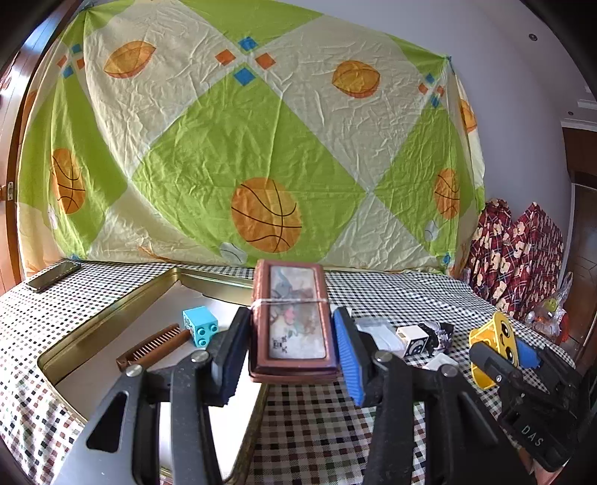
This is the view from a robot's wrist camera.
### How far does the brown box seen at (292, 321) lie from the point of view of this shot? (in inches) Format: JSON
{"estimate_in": 4.3}

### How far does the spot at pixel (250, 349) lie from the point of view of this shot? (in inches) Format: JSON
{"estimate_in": 4.0}

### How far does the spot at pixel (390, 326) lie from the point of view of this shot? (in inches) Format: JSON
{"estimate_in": 11.9}

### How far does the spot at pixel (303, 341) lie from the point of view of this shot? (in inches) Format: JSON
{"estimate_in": 4.0}

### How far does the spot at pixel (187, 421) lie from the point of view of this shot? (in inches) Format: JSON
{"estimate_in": 1.8}

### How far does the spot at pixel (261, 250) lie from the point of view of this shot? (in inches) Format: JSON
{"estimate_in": 19.6}

